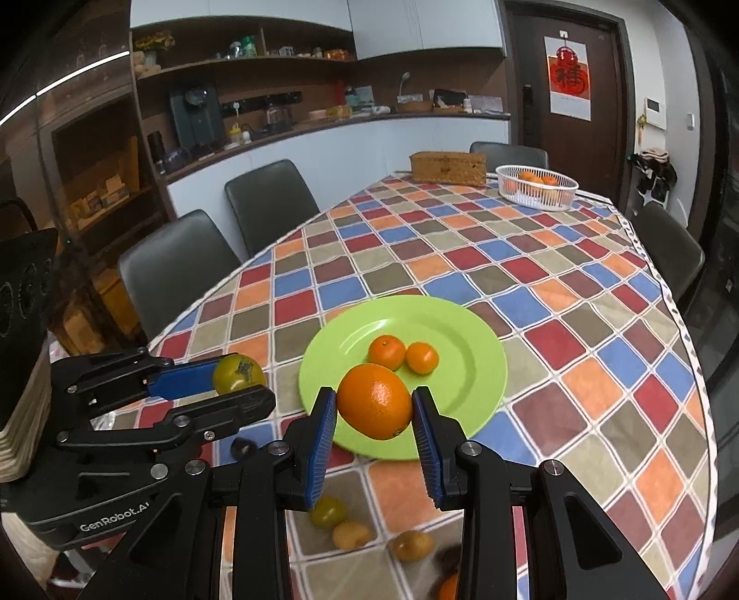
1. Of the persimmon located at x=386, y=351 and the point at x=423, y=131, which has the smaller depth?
The persimmon located at x=386, y=351.
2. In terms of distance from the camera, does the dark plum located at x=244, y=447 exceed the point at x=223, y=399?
Yes.
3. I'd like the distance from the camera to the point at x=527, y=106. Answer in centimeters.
144.7 centimeters.
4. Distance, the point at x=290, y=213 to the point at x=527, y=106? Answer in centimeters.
190.4 centimeters.
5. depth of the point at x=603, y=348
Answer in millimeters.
277 millimeters.
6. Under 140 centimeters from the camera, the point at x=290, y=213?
Yes.
